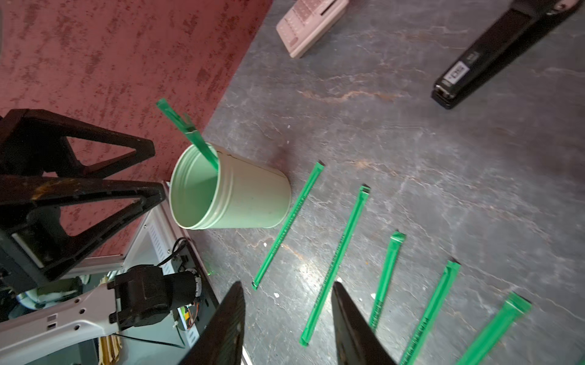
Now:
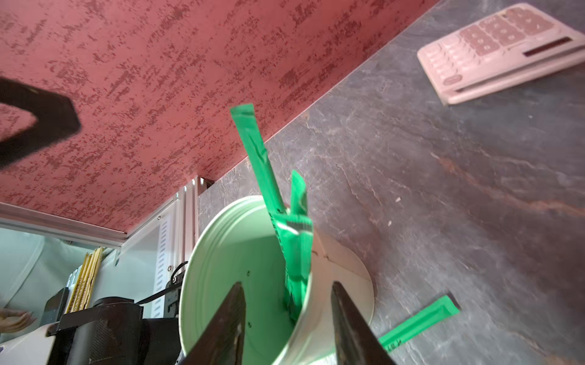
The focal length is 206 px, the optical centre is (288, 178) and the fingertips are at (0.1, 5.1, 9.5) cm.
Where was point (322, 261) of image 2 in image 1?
[227, 157]
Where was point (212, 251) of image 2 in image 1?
[181, 190]
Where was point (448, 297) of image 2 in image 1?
[318, 163]
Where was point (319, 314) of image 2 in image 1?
[230, 176]
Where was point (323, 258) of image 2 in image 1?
[227, 155]
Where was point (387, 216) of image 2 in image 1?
[286, 139]
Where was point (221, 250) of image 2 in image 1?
[188, 189]
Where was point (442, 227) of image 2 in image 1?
[311, 130]
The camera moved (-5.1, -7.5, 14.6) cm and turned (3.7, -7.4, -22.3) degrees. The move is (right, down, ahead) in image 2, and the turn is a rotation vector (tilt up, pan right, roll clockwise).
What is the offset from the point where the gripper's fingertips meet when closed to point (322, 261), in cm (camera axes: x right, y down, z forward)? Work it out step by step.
Match in image 1: (227, 157)
Lens distortion: small
Corrected for the turn = (227, 157) rotated by (-3.7, 7.4, 22.3) degrees = (264, 155)
Disparity in y = 155 - 261 = -106 px
Pixels from centre = 155 - 178 = -23 px
Depth = (focal length * move down - pixels from centre * move ahead) / disparity = (206 * (-7.5) - (-23) * 14.6) / (-106) = (-1545 - (-335.8)) / (-106) = -1209.2 / (-106) = 11.4 cm
Right of the camera: about 1.9 cm
Down from the camera: about 4.3 cm
Offset = (right, down, depth) - fingertips = (1.9, 4.3, 11.4) - (0.1, 5.1, 9.5) = (1.8, -0.8, 1.9) cm
Is that point where the fingertips would close? no
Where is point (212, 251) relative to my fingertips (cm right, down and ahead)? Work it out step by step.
Match in image 1: (181, 190)
Lens distortion: small
Corrected for the turn = (181, 190) rotated by (-3.7, 7.4, 22.3) degrees = (213, 168)
Disparity in y = 168 - 251 = -83 px
Pixels from centre = 168 - 178 = -10 px
Depth = (focal length * move down - pixels from centre * move ahead) / disparity = (206 * (-7.5) - (-10) * 14.6) / (-83) = (-1545 - (-146)) / (-83) = -1399 / (-83) = 16.9 cm
Right of the camera: about -6.3 cm
Down from the camera: about 5.6 cm
Offset = (right, down, depth) - fingertips = (-6.3, 5.6, 16.9) - (0.1, 5.1, 9.5) = (-6.4, 0.5, 7.4) cm
Is that point where the fingertips would close? no
